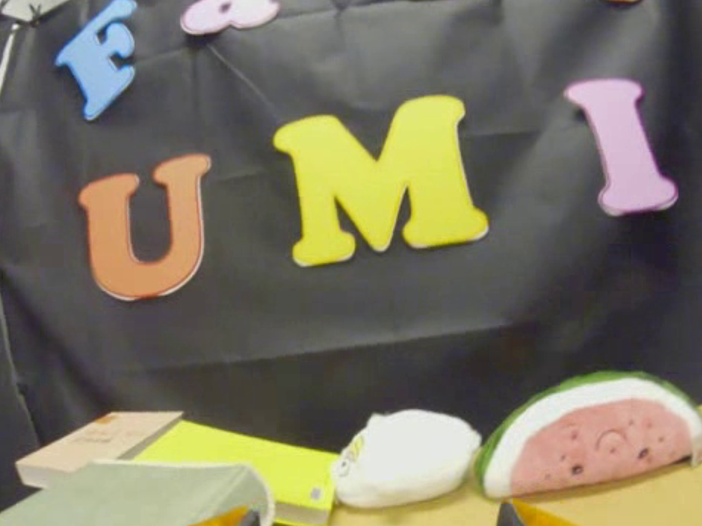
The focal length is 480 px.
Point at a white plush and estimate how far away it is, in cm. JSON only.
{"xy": [405, 460], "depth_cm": 50.3}
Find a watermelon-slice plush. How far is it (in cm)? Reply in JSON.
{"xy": [593, 436], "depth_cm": 47.3}
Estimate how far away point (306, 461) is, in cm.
55.5
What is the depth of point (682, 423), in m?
0.457
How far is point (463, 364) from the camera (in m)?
0.795
